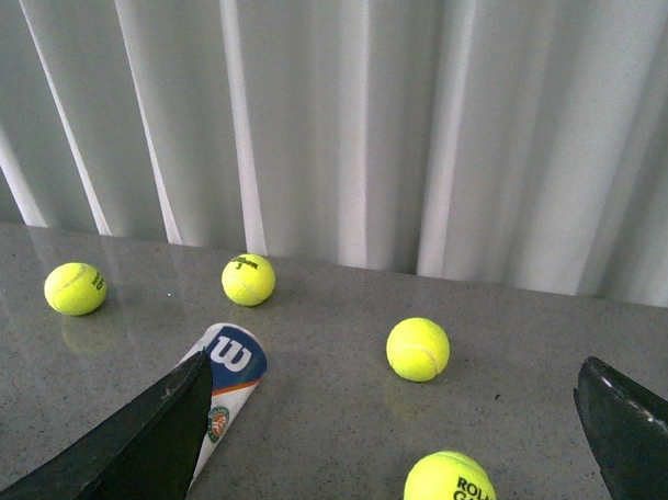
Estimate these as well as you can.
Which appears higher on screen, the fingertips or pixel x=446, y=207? Pixel x=446, y=207
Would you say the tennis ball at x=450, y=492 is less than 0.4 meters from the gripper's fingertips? Yes
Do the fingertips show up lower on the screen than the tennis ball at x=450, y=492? No
